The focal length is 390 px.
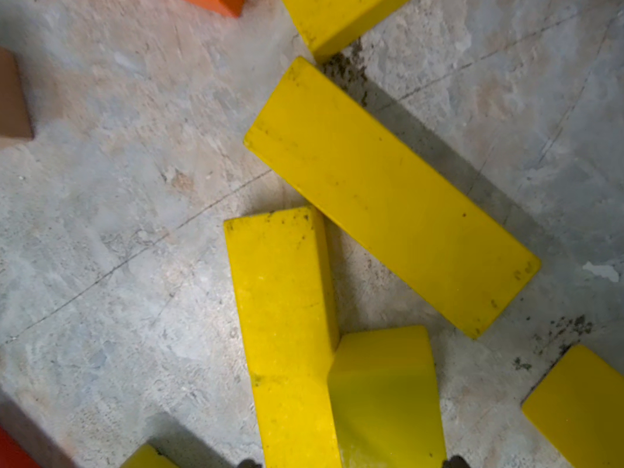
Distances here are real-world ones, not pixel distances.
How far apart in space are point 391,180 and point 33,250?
13.0 cm

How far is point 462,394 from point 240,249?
0.288 feet

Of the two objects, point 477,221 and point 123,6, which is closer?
point 477,221

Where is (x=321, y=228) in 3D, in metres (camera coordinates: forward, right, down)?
(0.125, 0.004, -0.001)

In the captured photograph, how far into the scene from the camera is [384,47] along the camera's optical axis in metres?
0.122

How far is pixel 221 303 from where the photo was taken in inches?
5.51

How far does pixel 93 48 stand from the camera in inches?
5.37

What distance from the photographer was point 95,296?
0.483 ft

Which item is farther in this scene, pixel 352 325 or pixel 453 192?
pixel 352 325

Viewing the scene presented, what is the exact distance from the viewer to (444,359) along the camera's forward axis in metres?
0.130

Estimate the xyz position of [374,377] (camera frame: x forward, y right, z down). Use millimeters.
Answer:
(107, 18, 37)

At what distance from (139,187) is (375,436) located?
0.352ft

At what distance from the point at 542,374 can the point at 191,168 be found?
0.133 m

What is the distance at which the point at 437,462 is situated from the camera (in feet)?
0.342

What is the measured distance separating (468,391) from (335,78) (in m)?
0.106

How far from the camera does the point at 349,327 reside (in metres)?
0.134

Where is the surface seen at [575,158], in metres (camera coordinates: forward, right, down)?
(0.116, 0.080, -0.021)

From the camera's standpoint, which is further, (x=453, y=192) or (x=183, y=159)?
(x=183, y=159)

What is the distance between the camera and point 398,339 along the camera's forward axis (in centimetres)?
12.2

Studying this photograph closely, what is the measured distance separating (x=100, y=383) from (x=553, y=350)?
0.533 feet

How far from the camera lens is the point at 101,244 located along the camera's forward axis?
144mm
